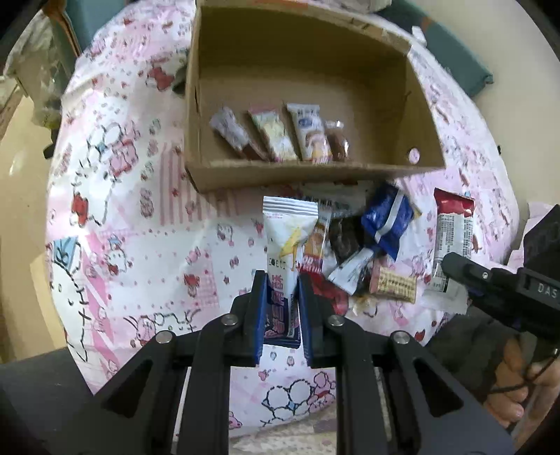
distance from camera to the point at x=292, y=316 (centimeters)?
10.9cm
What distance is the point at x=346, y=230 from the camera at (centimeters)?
23.6cm
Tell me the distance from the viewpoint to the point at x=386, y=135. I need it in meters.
0.283m
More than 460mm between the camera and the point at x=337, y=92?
No
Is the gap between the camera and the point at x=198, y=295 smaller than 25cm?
Yes
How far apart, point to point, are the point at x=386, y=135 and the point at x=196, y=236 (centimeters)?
29.7cm
